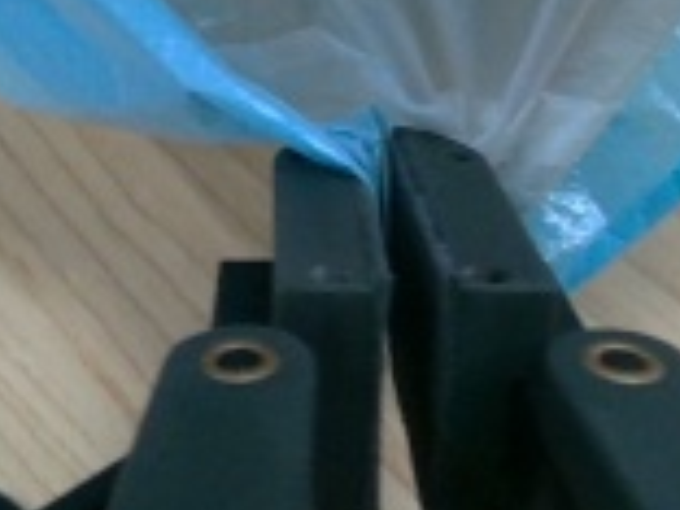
What is the distance between the camera and the surface at (403, 98)?
(A) 0.28 m
(B) 0.18 m
(C) 0.08 m
(D) 0.12 m
(D) 0.12 m
Of the surface at (555, 394) and the surface at (207, 146), which has the smaller depth?
(A) the surface at (207, 146)
(B) the surface at (555, 394)
(B) the surface at (555, 394)
Guess how far the surface at (621, 172) is from the lens.
(A) 0.04 m
(B) 0.02 m
(C) 0.12 m
(D) 0.07 m
(C) 0.12 m
